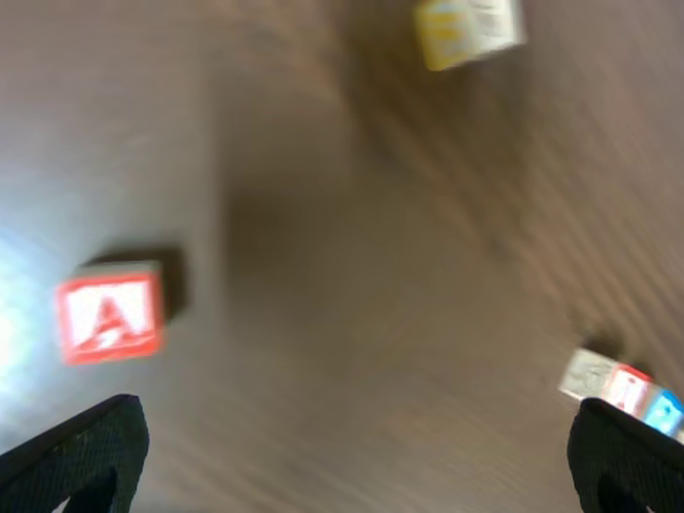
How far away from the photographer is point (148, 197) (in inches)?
7.52

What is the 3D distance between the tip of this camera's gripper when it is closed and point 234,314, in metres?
0.126

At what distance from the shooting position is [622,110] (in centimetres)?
27.6

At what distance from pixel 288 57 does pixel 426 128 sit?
7.5 cm

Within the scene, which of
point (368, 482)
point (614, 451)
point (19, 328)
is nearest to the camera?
point (614, 451)

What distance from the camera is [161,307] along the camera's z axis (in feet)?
0.652

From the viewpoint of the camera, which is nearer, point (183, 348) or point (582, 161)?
point (183, 348)

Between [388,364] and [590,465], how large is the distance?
159 mm

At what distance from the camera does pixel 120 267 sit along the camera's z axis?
18.3 cm

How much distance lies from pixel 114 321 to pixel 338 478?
0.144m

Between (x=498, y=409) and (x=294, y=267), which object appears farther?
(x=498, y=409)

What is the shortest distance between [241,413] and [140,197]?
108 millimetres

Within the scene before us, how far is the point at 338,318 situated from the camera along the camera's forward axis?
22.9 cm

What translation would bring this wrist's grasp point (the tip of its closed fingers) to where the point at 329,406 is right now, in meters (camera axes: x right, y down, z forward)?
(-0.008, 0.042, 0.139)

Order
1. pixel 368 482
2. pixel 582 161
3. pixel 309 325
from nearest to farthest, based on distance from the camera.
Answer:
pixel 309 325, pixel 368 482, pixel 582 161

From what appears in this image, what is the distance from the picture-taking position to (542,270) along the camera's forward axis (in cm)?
27.1

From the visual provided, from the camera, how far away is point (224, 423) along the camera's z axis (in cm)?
21.6

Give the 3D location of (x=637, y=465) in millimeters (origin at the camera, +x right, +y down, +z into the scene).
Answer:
(47, 33, 72)

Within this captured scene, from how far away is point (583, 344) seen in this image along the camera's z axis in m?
0.292

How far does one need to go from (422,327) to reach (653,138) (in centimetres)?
19.7

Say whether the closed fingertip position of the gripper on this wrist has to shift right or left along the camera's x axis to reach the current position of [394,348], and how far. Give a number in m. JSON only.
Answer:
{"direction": "right", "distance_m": 0.026}

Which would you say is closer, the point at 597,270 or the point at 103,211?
the point at 103,211

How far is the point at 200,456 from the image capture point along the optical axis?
0.214 meters

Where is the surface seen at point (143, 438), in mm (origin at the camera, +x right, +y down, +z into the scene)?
(-41, 38, 97)

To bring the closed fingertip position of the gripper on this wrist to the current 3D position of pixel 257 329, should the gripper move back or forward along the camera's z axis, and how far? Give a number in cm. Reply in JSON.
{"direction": "forward", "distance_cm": 12.0}

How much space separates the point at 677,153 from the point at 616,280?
0.312ft

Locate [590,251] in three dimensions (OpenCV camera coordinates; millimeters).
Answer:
(155, -3, 283)
